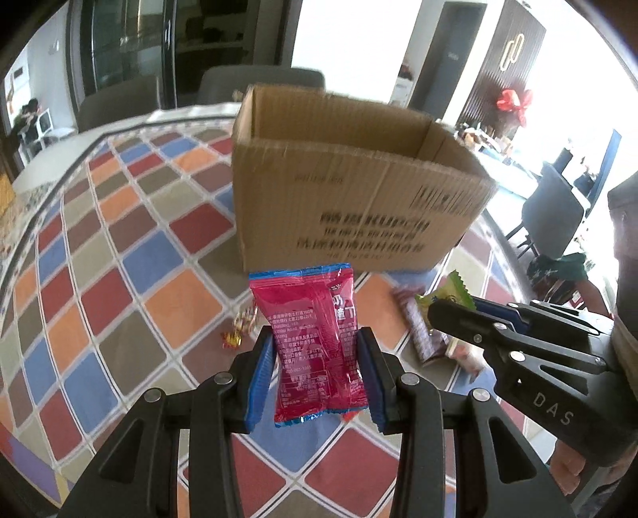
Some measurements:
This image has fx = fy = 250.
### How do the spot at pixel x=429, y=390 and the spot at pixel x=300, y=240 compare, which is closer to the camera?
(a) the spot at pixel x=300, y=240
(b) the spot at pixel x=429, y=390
b

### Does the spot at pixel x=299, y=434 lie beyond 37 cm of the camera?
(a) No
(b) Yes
a

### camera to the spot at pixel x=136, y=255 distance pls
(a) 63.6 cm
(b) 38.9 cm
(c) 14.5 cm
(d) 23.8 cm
d

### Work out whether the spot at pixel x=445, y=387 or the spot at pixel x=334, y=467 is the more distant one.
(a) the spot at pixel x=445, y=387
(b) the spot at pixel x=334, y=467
a

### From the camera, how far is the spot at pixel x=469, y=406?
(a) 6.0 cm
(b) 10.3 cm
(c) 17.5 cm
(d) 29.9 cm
a

